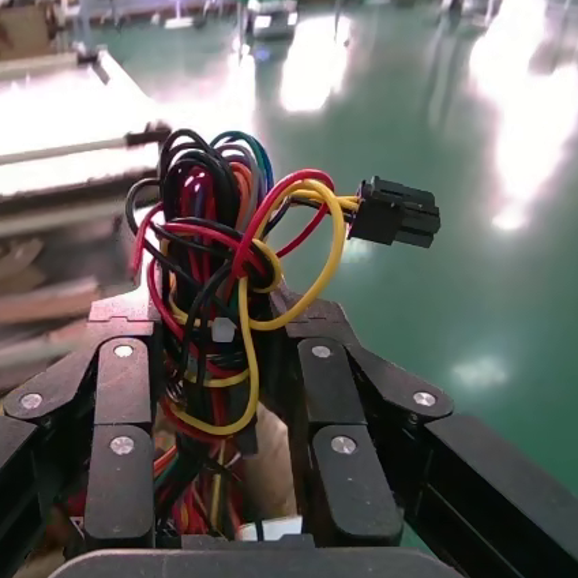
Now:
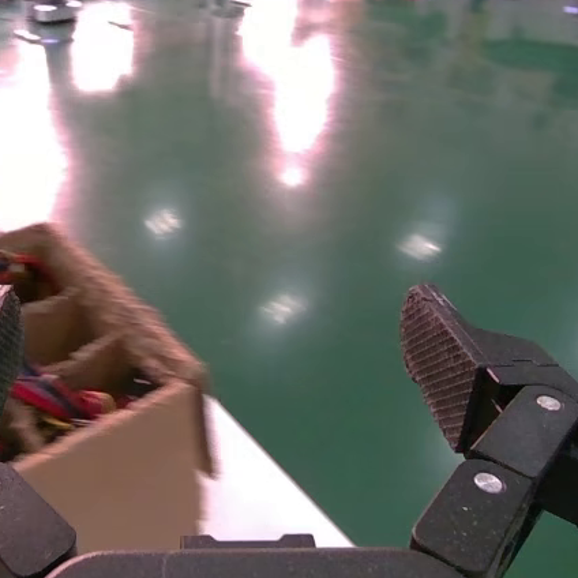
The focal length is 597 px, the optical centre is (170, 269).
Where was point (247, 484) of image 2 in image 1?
out of view
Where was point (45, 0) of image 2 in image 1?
[264, 14]
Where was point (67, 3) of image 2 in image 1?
[286, 18]
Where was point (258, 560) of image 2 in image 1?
on the gripper
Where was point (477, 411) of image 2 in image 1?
on the gripper
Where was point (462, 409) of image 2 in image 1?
on the gripper
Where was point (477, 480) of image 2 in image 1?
on the gripper
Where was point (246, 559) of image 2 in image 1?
on the gripper
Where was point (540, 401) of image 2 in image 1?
on the gripper
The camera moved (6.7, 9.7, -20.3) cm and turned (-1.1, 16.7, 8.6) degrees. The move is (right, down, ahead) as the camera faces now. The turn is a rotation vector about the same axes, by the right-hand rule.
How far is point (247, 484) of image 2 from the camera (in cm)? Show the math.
Same point in image 1: out of view, so can't triangulate
Depth by eye ≈ 52.1 cm
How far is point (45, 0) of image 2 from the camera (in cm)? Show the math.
Same point in image 1: (264, 14)
Lens distortion: small
Without the rotation = (264, 14) rotated by (1.1, -16.7, -8.6) degrees = (49, 1)
Shift in x = 49 − 45 = 4 px, too small to triangulate
Depth by eye ≈ 526.7 cm
